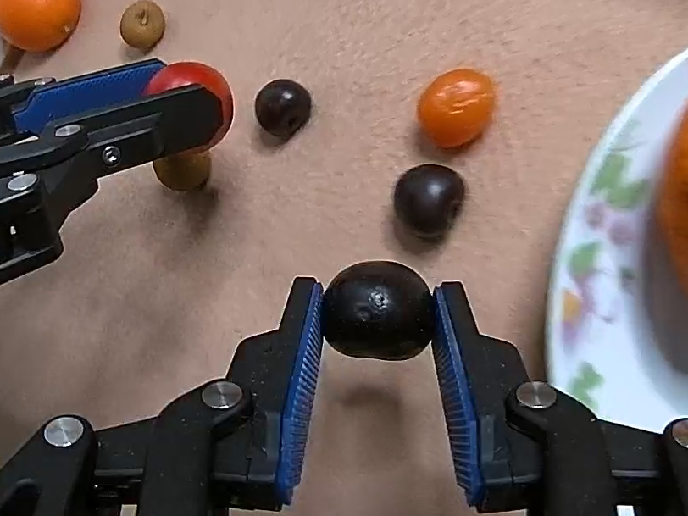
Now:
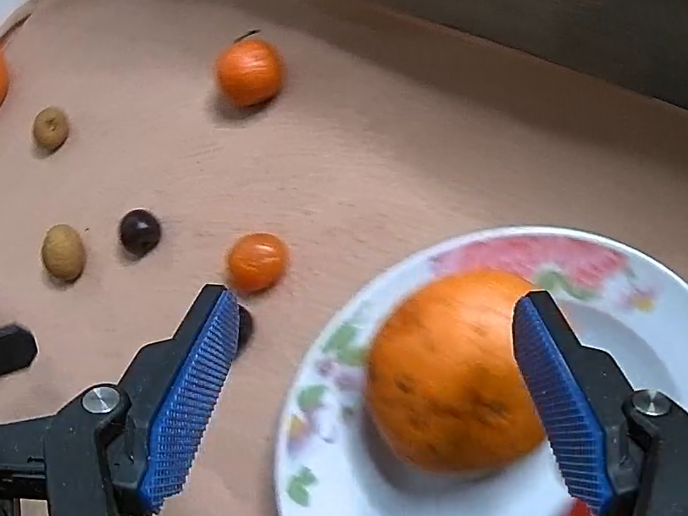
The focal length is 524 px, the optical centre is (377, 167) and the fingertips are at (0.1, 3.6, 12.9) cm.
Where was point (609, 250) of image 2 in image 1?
out of view
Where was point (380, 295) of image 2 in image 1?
[646, 109]
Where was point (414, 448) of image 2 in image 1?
out of view
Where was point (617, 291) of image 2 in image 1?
out of view
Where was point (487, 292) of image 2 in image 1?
out of view
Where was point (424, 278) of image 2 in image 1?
out of view
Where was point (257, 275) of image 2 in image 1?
[463, 122]
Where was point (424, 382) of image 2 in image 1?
out of view
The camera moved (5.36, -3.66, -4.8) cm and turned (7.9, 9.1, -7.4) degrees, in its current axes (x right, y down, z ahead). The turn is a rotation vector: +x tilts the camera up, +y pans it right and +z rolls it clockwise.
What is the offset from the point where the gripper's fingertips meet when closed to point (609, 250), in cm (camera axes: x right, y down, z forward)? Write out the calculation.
Same point in image 1: out of view, so can't triangulate
Depth ≈ 18.4 cm
Right of the camera ≈ 8.9 cm
Down from the camera ≈ 3.2 cm
From the fingertips = (right, down, depth) - fingertips = (8.9, 3.2, 18.4) - (0.1, 3.6, 12.9) = (8.8, -0.4, 5.5) cm
Between the fingers? no
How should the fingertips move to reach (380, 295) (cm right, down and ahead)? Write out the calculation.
Same point in image 1: (646, 109)
Lens distortion: too large to triangulate
Depth ≈ 19.3 cm
Right of the camera = (x - centre x) × depth / focal length = (380 - 377) × 19.3 / 524 = 0.1 cm
Down from the camera = (y - centre y) × depth / focal length = (295 - 167) × 19.3 / 524 = 4.7 cm
From the fingertips = (right, down, depth) - fingertips = (0.1, 4.7, 19.3) - (0.1, 3.6, 12.9) = (0.0, 1.1, 6.4) cm
Between the fingers? no
